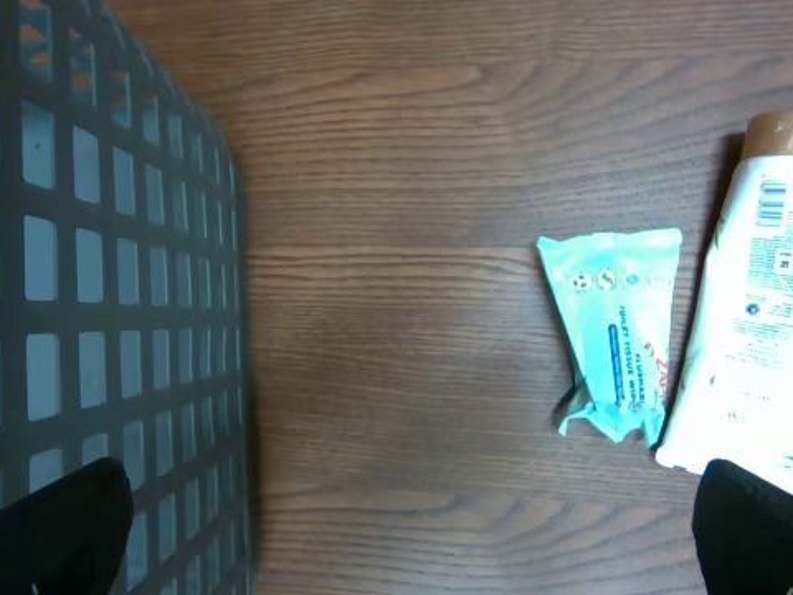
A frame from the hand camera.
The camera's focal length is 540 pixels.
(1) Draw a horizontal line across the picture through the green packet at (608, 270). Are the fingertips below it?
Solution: Yes.
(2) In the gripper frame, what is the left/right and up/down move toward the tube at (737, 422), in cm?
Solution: Right: 19.2 centimeters and down: 12.6 centimeters.
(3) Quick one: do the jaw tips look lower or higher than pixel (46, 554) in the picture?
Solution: Higher.
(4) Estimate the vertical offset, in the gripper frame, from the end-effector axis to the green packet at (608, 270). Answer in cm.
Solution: Down: 5.1 centimeters.
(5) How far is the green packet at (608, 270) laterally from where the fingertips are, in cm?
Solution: Right: 12.1 centimeters.
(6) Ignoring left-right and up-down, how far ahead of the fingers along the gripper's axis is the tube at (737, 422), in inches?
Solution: Around 6.8 inches.
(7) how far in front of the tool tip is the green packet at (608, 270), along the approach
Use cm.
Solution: Around 22.0 centimeters.
